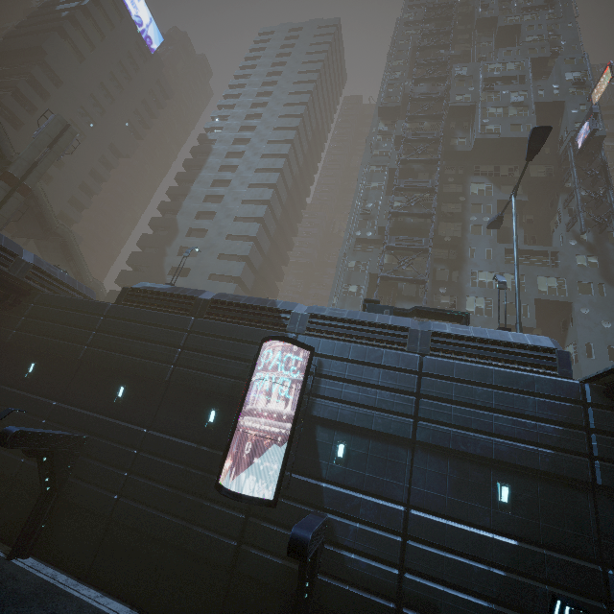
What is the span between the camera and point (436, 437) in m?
12.2

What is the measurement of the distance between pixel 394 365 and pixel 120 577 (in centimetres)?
1417

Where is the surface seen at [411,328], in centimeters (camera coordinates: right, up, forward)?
(499, -103, 1472)

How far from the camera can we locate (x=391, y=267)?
30.9m

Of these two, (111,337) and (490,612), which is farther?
(111,337)

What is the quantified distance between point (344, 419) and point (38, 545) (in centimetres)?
1454

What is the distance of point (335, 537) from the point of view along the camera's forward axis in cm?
1138

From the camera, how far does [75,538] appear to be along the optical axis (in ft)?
43.7

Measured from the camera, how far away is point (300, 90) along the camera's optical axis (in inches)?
1998

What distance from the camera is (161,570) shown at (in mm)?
12164

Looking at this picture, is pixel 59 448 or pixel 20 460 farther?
pixel 20 460

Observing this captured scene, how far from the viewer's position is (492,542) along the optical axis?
10461 mm

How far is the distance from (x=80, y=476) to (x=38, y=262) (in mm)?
14720

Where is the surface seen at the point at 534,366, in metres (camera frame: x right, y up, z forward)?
(9.76, -2.57, 13.16)

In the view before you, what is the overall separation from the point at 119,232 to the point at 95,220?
7.90m

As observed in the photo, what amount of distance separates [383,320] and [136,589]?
15151mm

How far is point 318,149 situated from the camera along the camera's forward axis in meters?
57.1

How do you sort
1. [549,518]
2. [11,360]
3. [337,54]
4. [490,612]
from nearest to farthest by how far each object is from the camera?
[490,612]
[549,518]
[11,360]
[337,54]

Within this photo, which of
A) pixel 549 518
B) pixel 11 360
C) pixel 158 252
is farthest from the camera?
pixel 158 252

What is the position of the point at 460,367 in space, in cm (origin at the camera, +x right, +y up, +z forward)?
(657, -262, 1318)

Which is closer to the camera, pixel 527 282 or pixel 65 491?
pixel 65 491

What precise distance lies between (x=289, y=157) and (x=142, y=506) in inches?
1736

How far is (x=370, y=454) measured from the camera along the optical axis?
41.2ft
